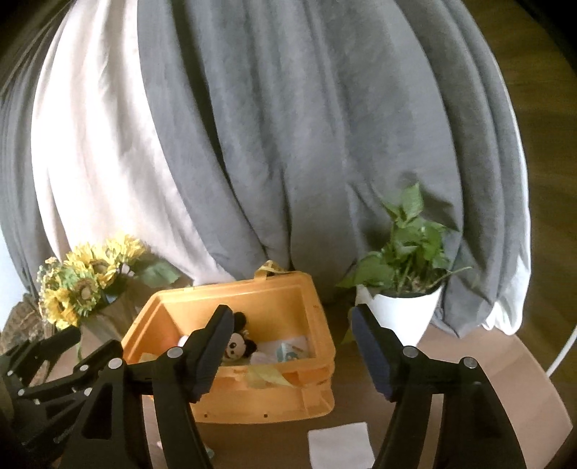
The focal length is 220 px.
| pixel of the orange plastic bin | (260, 397) |
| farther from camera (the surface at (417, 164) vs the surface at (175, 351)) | the surface at (417, 164) |
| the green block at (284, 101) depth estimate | not in view |
